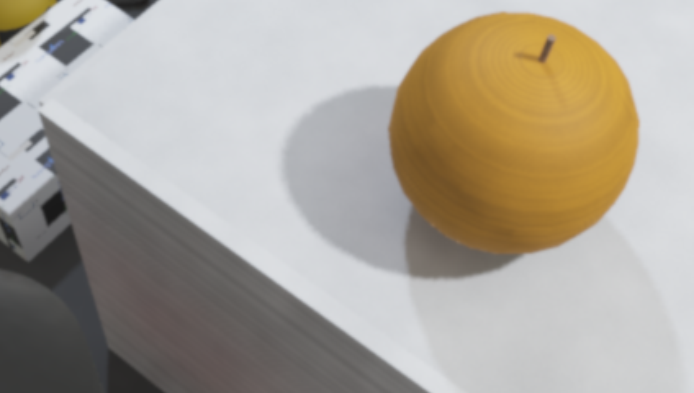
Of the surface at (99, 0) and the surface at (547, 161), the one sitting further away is the surface at (99, 0).
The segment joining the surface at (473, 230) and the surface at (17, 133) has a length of 14 inches.
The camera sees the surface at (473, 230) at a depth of 12 inches.
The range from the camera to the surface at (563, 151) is 11 inches.
